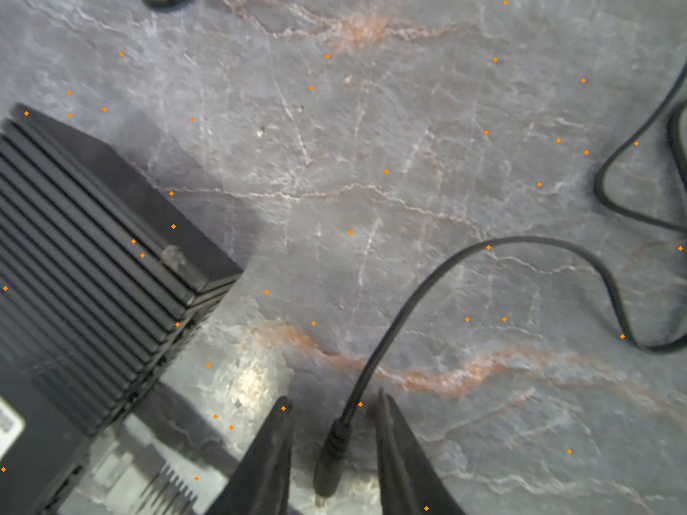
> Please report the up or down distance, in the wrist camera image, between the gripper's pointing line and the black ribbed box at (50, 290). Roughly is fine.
43 mm up
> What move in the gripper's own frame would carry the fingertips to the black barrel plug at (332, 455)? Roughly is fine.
1 mm right / 14 mm down / 5 mm back
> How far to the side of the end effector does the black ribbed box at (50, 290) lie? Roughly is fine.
74 mm left
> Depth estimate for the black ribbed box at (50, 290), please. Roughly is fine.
77 mm
